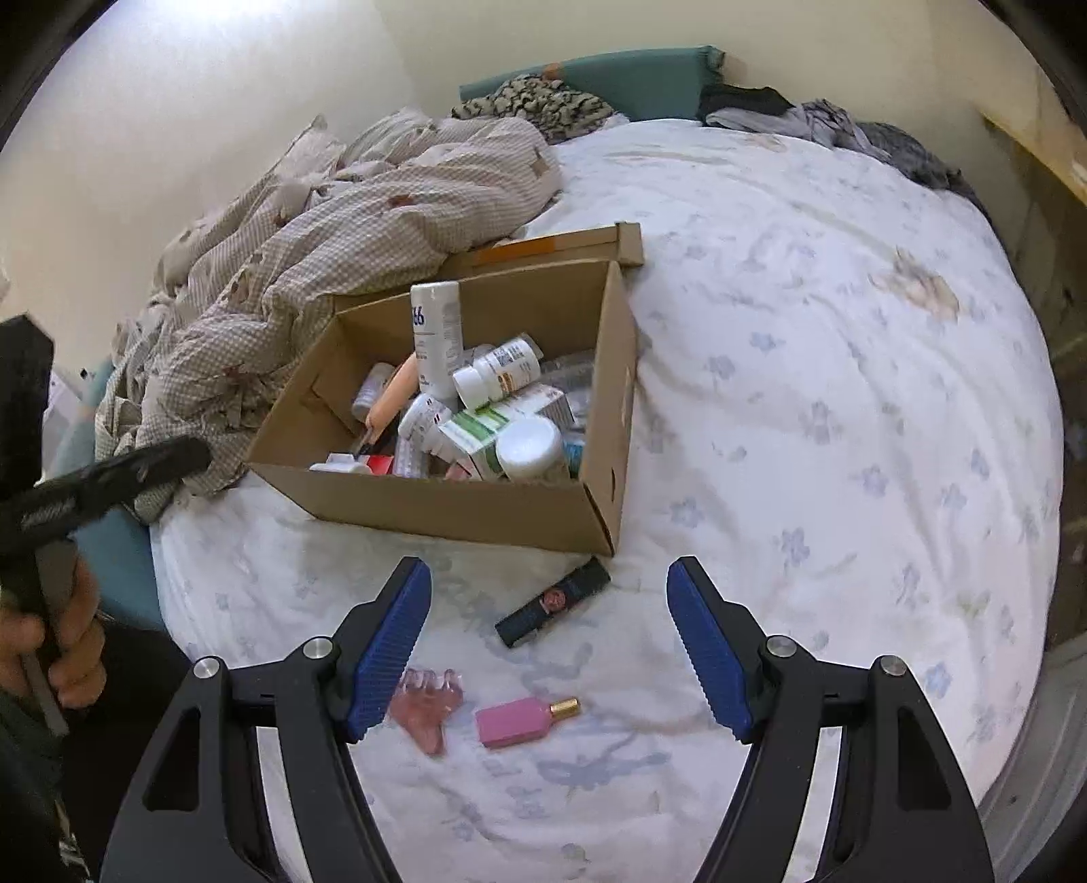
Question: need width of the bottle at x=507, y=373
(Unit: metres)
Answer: 0.035 metres.

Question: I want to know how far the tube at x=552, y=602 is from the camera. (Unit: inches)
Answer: 9.6 inches.

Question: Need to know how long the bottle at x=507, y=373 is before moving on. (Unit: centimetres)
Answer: 6.6 centimetres.

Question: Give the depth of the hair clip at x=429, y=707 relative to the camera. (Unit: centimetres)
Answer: 21.9 centimetres.

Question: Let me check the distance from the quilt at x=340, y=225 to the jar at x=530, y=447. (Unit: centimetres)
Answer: 36.9 centimetres.

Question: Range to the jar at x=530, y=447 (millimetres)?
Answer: 236 millimetres.

